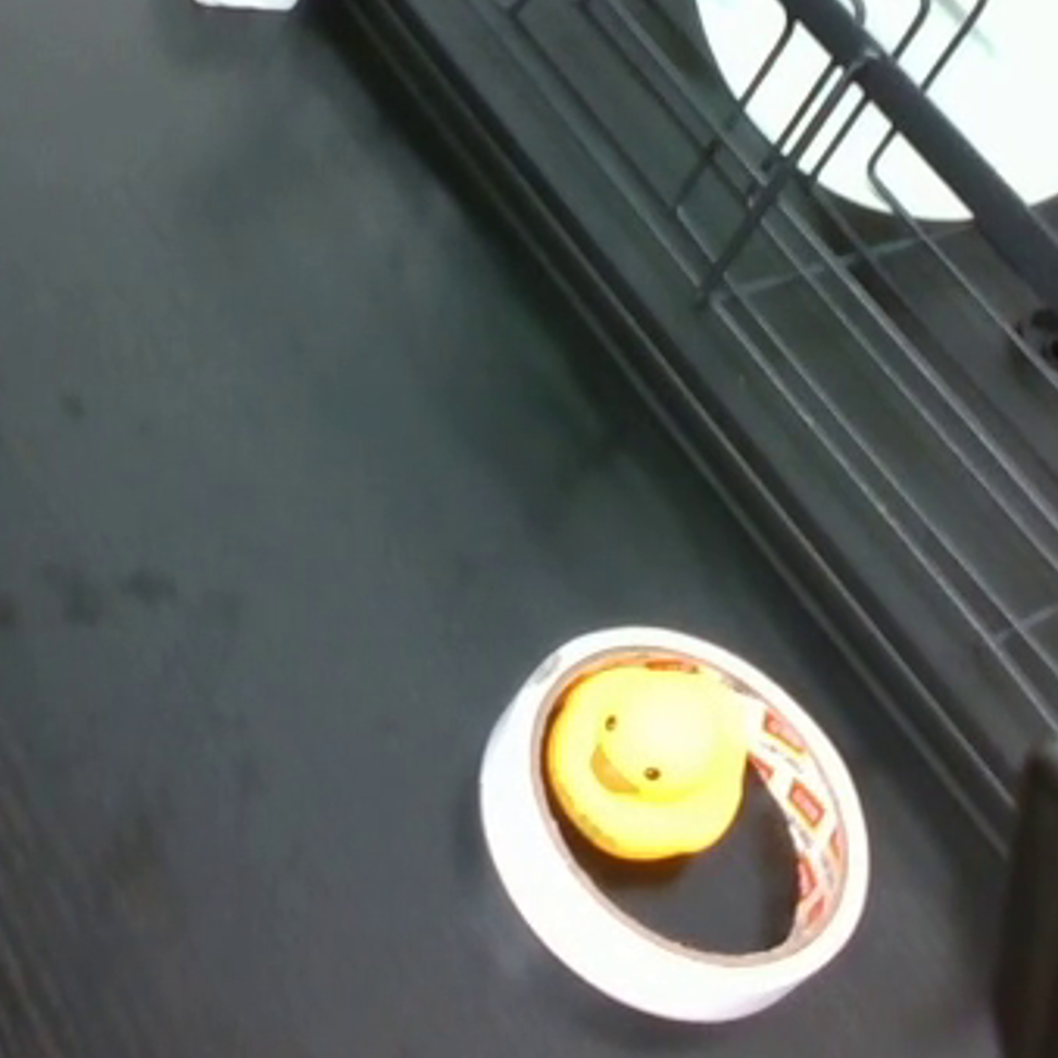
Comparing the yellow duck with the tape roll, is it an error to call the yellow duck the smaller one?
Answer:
no
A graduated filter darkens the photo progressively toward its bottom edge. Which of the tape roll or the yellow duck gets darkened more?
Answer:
the tape roll
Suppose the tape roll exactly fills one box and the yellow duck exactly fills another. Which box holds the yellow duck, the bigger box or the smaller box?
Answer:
the smaller box
